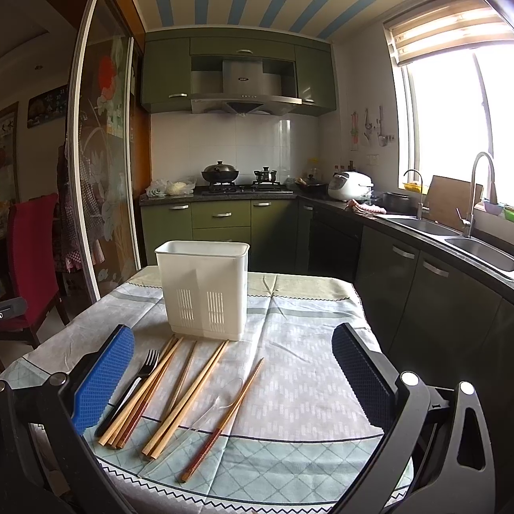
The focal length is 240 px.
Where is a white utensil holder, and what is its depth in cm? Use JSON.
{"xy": [204, 290], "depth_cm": 37.6}
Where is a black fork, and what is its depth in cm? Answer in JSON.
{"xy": [131, 390], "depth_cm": 29.5}
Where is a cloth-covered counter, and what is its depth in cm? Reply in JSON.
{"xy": [303, 356], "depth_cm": 35.8}
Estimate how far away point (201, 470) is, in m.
0.19
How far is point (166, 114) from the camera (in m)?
2.02
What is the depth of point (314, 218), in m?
1.64
